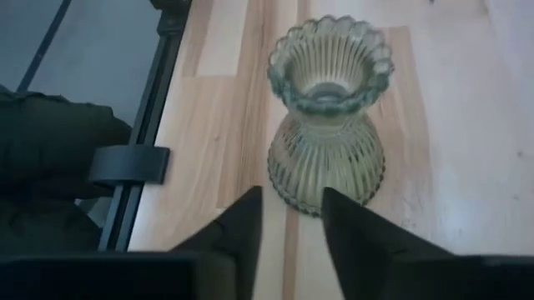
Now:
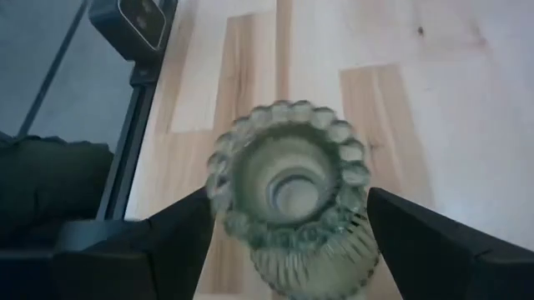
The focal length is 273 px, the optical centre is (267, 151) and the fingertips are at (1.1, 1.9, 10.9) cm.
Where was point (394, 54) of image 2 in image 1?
[405, 17]
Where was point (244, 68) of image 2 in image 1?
[267, 22]
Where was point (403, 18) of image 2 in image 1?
out of view
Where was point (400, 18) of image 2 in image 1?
out of view
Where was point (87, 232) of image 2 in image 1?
[119, 156]
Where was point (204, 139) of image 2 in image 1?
[228, 85]
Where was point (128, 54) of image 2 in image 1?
[156, 2]
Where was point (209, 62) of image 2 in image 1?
[234, 12]
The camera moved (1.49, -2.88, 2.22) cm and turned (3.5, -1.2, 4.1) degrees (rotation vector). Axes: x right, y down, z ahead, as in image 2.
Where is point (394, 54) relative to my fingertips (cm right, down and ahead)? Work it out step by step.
Same point in image 1: (405, 17)
Lens distortion: small
With the camera's turn undone = (405, 17) rotated by (-3.5, 1.2, -4.1) degrees = (399, 26)
Shift in y = 26 − 54 = -28 px
Pixels from centre = 26 − 151 = -125 px
Depth = (focal length × move down − pixels from centre × move ahead) ÷ shift = (273 × (-2.88) − (-125) × 2.22) ÷ (-28) = (-786.24 − (-277.5)) ÷ (-28) = -508.74 ÷ (-28) = 18.2 cm
Right of the camera = (x − centre x) × depth ÷ focal length = (394 − 267) × 18.2 ÷ 273 = 8.5 cm
Down from the camera = (y − centre y) × depth ÷ focal length = (54 − 151) × 18.2 ÷ 273 = -6.5 cm
Offset = (right, down, depth) − fingertips = (8.5, -6.5, 18.2) − (1.1, 1.9, 10.9) = (7.4, -8.4, 7.3) cm
Between the fingers? no
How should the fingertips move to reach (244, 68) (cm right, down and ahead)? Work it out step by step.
Same point in image 1: (267, 22)
Lens distortion: small
With the camera's turn undone = (267, 22) rotated by (-3.5, 1.2, -4.1) degrees = (264, 42)
Shift in y = 42 − 68 = -26 px
Pixels from centre = 42 − 151 = -109 px
Depth = (focal length × move down − pixels from centre × move ahead) ÷ shift = (273 × (-2.88) − (-109) × 2.22) ÷ (-26) = (-786.24 − (-241.98)) ÷ (-26) = -544.26 ÷ (-26) = 20.9 cm
Right of the camera = (x − centre x) × depth ÷ focal length = (244 − 267) × 20.9 ÷ 273 = -1.8 cm
Down from the camera = (y − centre y) × depth ÷ focal length = (68 − 151) × 20.9 ÷ 273 = -6.4 cm
Offset = (right, down, depth) − fingertips = (-1.8, -6.4, 20.9) − (1.1, 1.9, 10.9) = (-2.9, -8.3, 10.0) cm
Between the fingers? no
